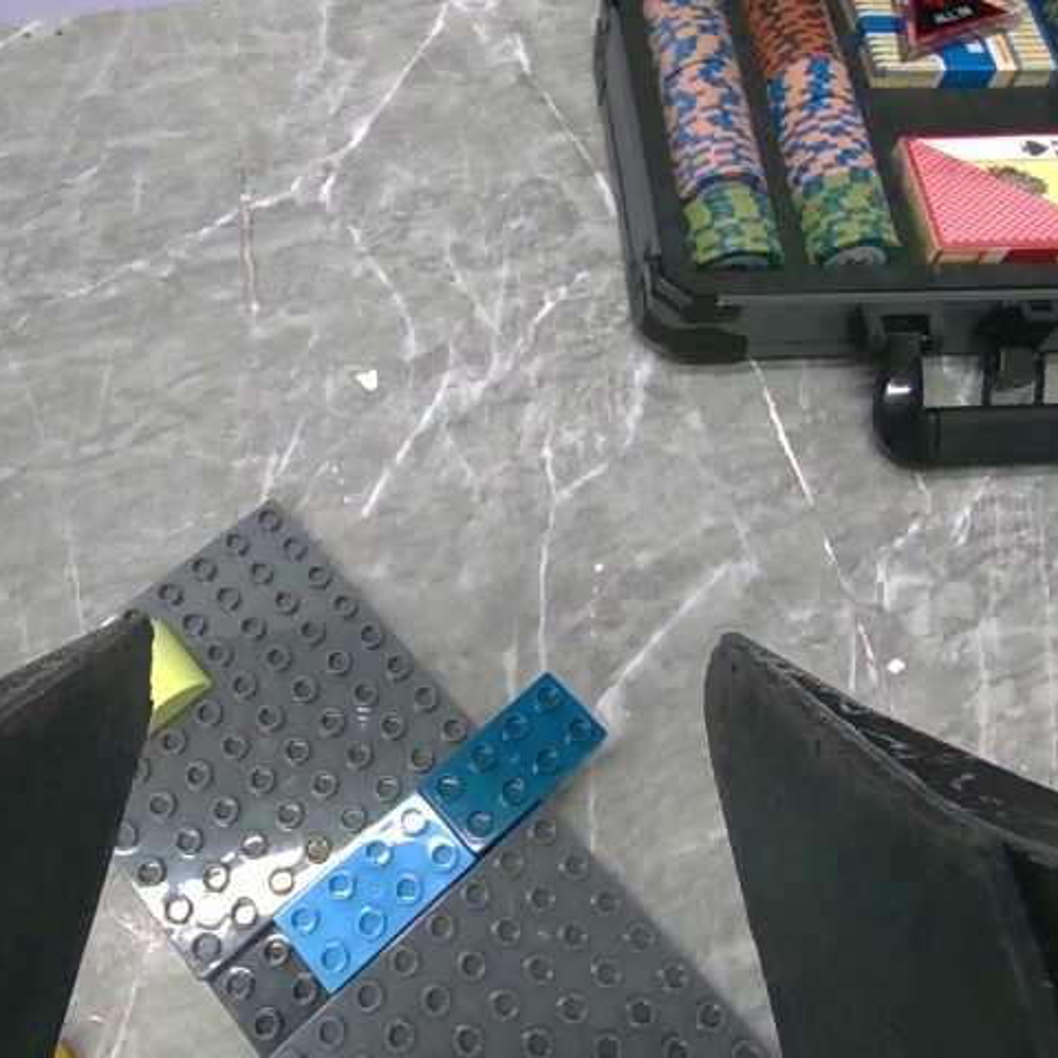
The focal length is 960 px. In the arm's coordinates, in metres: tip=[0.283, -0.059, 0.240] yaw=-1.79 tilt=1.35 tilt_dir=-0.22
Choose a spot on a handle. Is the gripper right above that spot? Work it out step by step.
Handle: at (995, 435)
Spot straight below the gripper: (424, 845)
Offset right in the picture ≈ 0.242 m
Offset up in the picture ≈ 0.176 m
Picture right, in the arm's axes = (cos(yaw), sin(yaw)) = (cos(-1.79), sin(-1.79)) = (-0.217, -0.976)
Picture up, in the arm's axes = (-sin(yaw), cos(yaw)) = (0.976, -0.217)
Move = offset right * picture right + offset up * picture up = 0.242 * (-0.217, -0.976) + 0.176 * (0.976, -0.217) = (0.119, -0.274) m
Target = tip + move = (0.283, -0.059) + (0.119, -0.274) = (0.402, -0.333) m
Length of the move = sqrt(0.119^2 + (-0.274)^2) = 0.299 m
Lined up (within 0.02 m)? 0.299 >= 0.02, so no
